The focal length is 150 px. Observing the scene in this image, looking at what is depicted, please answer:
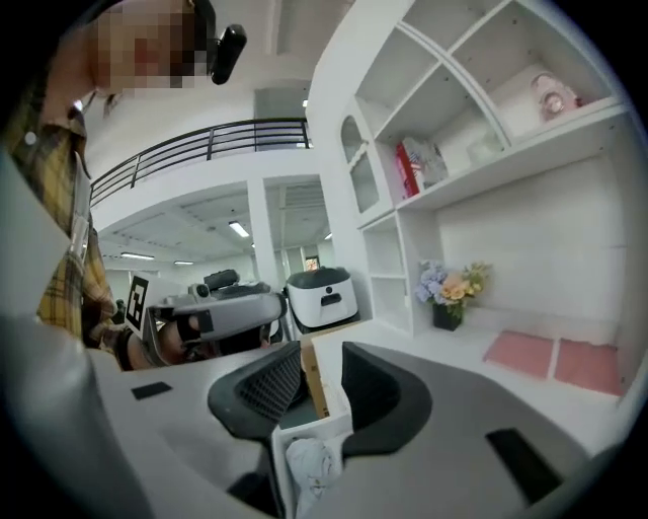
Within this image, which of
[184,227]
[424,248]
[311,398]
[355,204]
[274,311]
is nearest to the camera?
[274,311]

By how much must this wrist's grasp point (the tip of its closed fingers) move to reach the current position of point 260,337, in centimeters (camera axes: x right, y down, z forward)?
(-6.0, 2.6, 4.2)

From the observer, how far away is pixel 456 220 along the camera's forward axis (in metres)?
0.495

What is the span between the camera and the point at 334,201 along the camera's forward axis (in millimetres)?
1652

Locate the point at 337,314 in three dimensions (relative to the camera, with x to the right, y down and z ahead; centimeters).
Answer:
(11.1, 39.4, 113.9)

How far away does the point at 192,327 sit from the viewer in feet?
0.344

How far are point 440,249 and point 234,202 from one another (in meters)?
2.979

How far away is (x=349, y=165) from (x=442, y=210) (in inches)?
20.14

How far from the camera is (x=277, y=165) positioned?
179.1cm

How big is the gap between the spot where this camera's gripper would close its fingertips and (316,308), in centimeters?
102.9

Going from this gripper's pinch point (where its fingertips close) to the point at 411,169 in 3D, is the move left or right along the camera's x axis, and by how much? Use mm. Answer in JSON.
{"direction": "right", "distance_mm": 340}

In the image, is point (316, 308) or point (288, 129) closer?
point (316, 308)

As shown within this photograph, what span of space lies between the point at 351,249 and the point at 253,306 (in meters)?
1.417

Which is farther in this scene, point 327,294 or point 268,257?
point 268,257

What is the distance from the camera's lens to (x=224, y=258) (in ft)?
16.574

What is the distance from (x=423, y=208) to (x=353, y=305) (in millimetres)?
880

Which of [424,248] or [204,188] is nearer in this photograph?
[424,248]

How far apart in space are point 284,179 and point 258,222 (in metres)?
0.701

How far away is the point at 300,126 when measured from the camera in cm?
205.1

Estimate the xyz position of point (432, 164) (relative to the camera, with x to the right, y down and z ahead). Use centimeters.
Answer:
(41.9, -37.8, 45.2)

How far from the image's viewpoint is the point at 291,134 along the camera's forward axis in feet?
6.583

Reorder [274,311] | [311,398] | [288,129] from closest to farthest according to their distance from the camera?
1. [274,311]
2. [311,398]
3. [288,129]

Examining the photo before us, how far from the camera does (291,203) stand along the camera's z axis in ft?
9.334

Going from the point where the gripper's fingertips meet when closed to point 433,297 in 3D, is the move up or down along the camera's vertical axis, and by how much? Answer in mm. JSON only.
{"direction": "down", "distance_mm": 70}

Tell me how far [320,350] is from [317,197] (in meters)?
2.775

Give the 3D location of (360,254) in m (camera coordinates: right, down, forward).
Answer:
(0.336, -0.076, 1.339)

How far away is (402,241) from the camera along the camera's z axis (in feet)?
1.718
